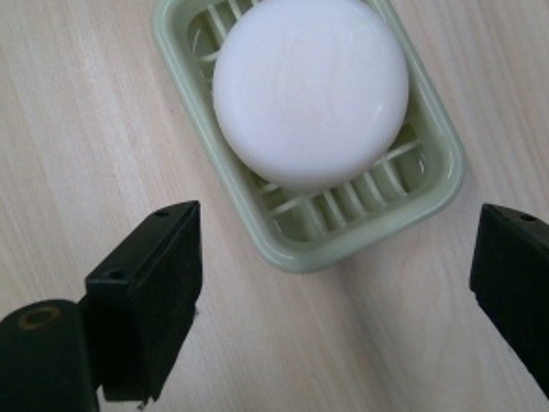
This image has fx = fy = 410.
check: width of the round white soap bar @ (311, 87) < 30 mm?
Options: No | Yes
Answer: No
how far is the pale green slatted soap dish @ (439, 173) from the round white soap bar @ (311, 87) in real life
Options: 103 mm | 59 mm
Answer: 59 mm
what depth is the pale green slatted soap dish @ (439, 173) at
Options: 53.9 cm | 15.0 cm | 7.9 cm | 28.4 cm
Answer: 15.0 cm
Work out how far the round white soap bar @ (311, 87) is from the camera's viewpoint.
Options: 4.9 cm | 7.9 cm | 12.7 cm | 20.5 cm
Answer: 12.7 cm
